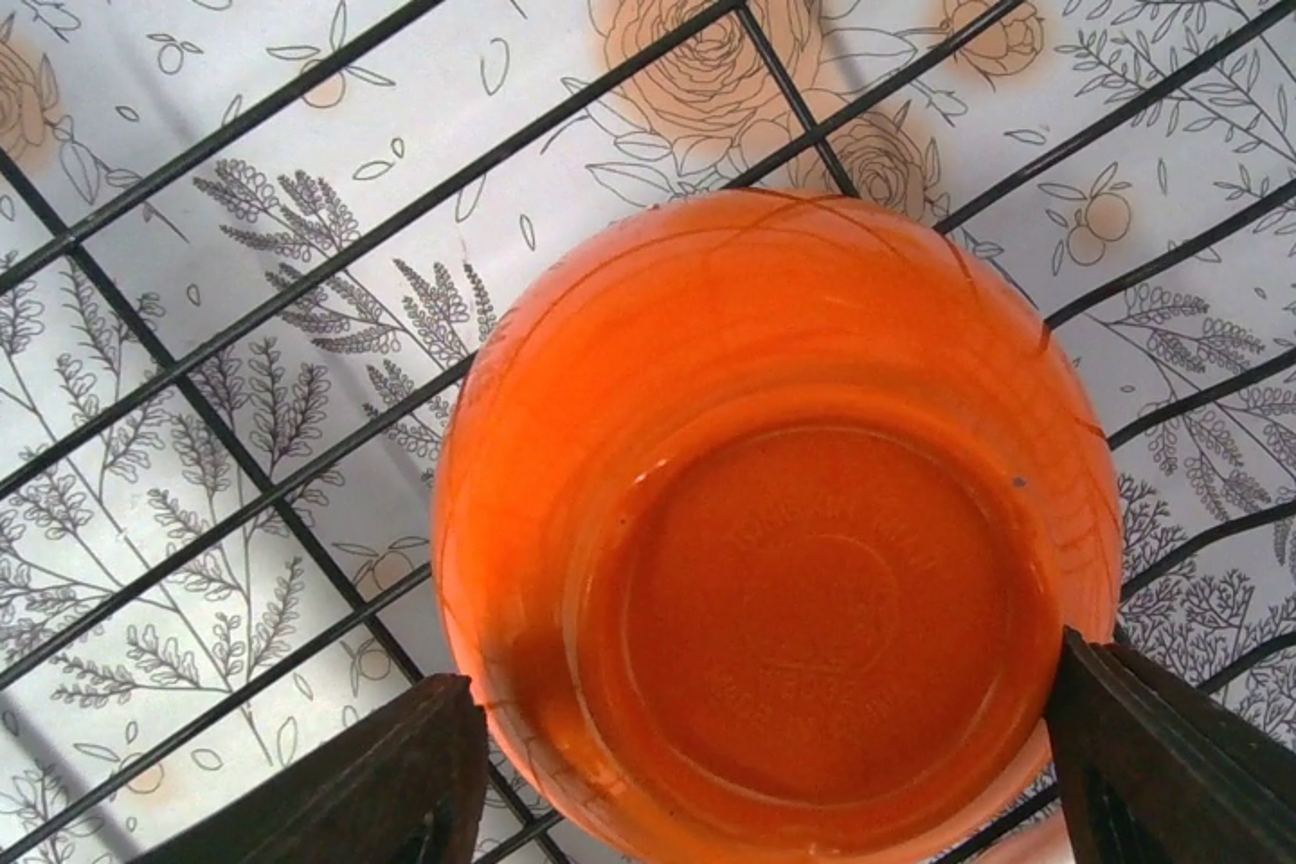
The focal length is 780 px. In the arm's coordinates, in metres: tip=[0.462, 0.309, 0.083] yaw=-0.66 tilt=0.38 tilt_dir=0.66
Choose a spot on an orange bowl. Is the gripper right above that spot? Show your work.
Orange bowl: pixel (778, 548)
Going straight down, the gripper lands at: (762, 713)
Error right in the image ≈ 0.001 m
Error up in the image ≈ 0.023 m
Image right, in the arm's axes = (cos(yaw), sin(yaw)) = (cos(-0.66), sin(-0.66)) = (0.790, -0.613)
Image up, in the arm's axes = (-sin(yaw), cos(yaw)) = (0.613, 0.790)
Move = error right × image right + error up × image up = 0.001 × (0.790, -0.613) + 0.023 × (0.613, 0.790) = (0.015, 0.018) m
Target = tip + move = (0.462, 0.309) + (0.015, 0.018) = (0.477, 0.327) m
Distance to move = √(0.015² + 0.018²) = 0.023 m
Lined up (within 0.02 m)? 0.023 ≥ 0.02, so no
